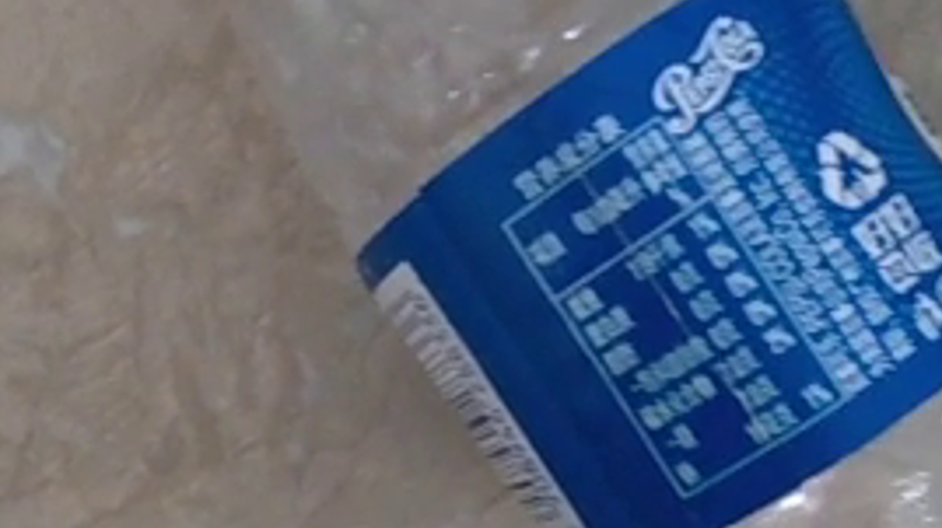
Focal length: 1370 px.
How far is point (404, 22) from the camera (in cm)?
12.8
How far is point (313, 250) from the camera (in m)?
0.17
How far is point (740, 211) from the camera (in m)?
0.12
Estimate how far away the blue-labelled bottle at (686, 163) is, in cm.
12.8
